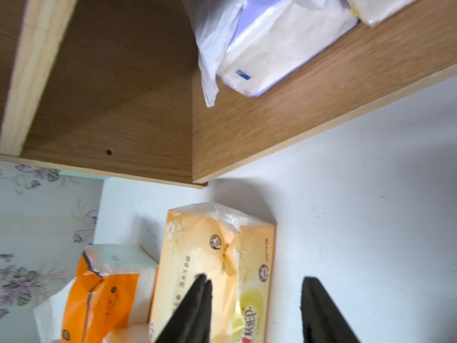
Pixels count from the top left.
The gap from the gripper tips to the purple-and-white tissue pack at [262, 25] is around 0.129 m.
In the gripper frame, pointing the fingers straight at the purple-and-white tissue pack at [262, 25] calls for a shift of 0.006 m right and 0.084 m up.
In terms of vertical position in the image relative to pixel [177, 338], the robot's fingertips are further up.
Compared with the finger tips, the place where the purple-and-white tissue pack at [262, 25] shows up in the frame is higher.
